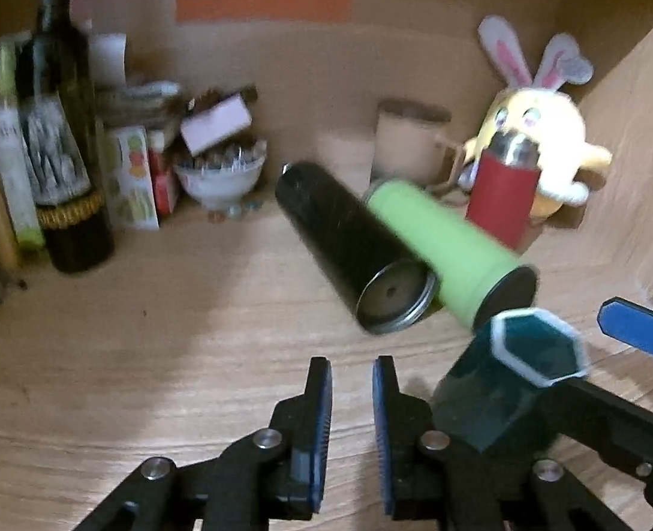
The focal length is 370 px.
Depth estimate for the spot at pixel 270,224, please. It's 37.7 centimetres away.
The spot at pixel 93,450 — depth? Maybe 15.7 centimetres.
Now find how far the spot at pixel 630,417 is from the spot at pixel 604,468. It's about 14.5 centimetres.
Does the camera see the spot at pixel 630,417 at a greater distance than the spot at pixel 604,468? No
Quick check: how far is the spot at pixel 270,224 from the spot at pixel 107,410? Somewhere around 24.5 centimetres.
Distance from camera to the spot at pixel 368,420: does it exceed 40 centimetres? No
